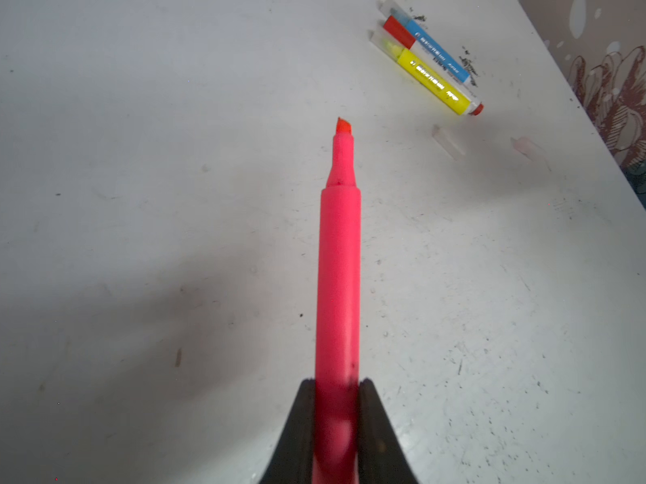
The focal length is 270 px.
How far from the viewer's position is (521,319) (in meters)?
0.242

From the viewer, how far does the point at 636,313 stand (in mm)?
315

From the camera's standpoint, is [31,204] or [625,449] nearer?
[31,204]

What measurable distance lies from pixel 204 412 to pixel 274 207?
4.58 inches

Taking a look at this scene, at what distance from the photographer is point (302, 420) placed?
2.95 inches

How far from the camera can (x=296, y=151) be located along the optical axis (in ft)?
0.689

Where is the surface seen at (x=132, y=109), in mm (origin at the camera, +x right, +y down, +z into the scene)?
(-119, -78, 175)

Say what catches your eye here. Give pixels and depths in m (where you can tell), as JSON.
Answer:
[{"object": "yellow pen", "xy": [431, 80], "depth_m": 0.291}, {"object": "tabletop", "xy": [117, 167], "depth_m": 0.162}, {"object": "pinkish cap", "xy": [530, 151], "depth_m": 0.338}, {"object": "pink pen", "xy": [339, 272], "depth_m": 0.090}, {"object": "blue pen", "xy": [436, 52], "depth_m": 0.312}, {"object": "clear cap", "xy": [449, 142]}]

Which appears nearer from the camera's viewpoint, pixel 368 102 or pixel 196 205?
pixel 196 205

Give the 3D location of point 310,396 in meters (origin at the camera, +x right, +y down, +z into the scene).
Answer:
(-0.003, 0.044, 0.084)

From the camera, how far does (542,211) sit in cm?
30.9

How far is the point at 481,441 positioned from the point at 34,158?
0.317m

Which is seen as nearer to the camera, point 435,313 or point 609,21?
point 435,313

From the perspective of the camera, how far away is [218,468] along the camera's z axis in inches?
5.38

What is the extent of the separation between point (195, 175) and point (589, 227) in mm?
458

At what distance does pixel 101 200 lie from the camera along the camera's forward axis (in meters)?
0.154

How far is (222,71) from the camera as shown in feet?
0.684

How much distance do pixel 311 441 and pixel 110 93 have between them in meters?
0.213
